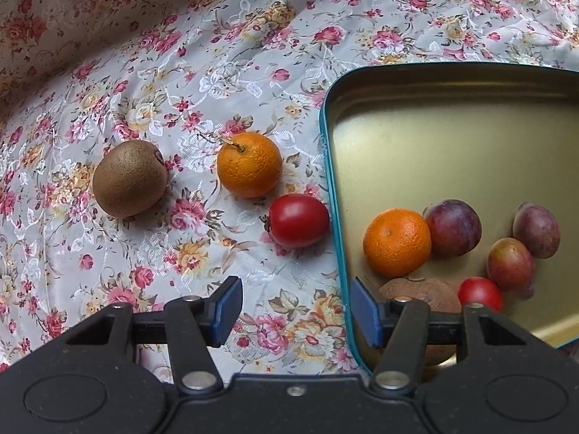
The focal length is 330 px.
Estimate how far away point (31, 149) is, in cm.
26.0
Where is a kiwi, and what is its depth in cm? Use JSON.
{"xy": [129, 181], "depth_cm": 19.3}
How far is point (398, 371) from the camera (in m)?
0.06
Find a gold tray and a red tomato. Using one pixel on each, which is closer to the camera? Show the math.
Gold tray: pixel (496, 137), depth: about 22.1 cm
Red tomato: pixel (298, 219), depth: about 19.2 cm
Compare the depths: 19.2 < 22.1
Closer: red tomato
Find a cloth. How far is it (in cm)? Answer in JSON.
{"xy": [95, 34], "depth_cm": 28.4}
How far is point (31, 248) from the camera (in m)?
0.23
